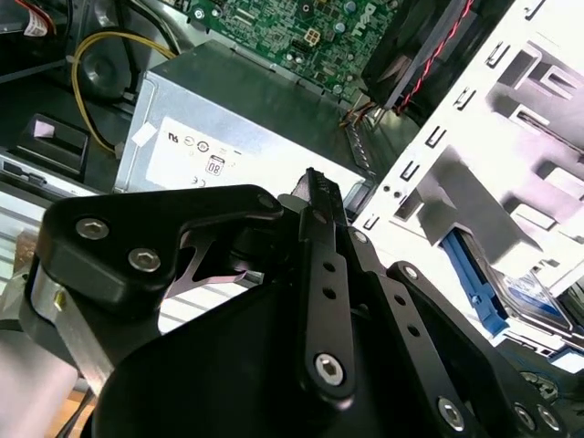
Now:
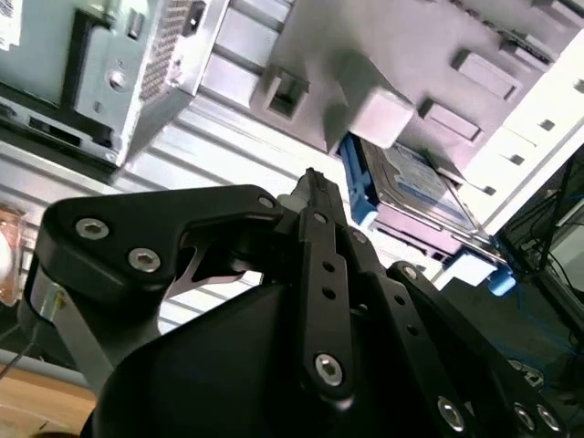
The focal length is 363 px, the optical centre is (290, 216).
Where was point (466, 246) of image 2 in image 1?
[569, 345]
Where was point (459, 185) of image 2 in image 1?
[538, 269]
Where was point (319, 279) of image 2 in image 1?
on the gripper
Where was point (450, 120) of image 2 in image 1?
[533, 216]
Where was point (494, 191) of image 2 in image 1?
[557, 264]
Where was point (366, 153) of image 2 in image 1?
[475, 257]
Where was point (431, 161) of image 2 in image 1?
hidden
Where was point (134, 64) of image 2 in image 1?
hidden
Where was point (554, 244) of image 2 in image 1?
hidden
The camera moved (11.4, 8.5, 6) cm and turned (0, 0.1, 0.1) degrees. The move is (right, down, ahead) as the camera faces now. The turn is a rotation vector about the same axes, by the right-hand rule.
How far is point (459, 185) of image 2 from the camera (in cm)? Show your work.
Match in image 1: (538, 269)
Lens distortion: small
Corrected for the turn = (538, 269) rotated by (0, -0.1, -0.1) degrees = (537, 269)
Disparity in y = 269 − 185 = 84 px
Pixels from centre = 269 − 216 = 53 px
Depth = (focal length × move down − pixels from centre × move ahead) ÷ disparity = (363 × 8.5 − 53 × 6) ÷ 84 = (3085.5 − 318) ÷ 84 = 2767.5 ÷ 84 = 32.9 cm
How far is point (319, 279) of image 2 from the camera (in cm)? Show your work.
Match in image 1: it moves with the camera, so can't triangulate
Depth by eye ≈ 9.0 cm
